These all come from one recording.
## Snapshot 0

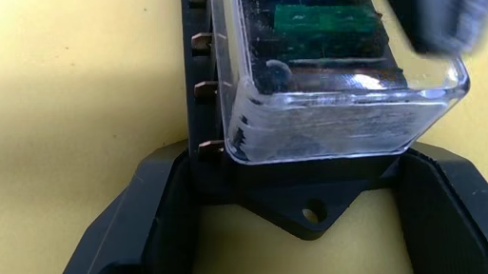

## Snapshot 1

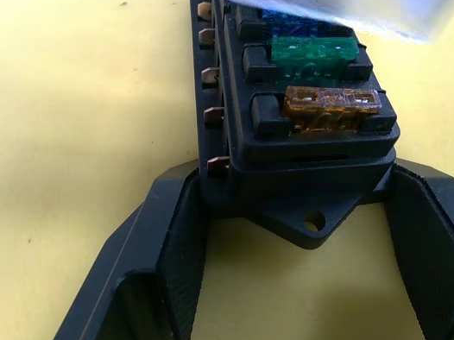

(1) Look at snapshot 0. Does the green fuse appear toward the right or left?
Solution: right
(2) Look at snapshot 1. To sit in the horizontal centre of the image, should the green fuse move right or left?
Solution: left
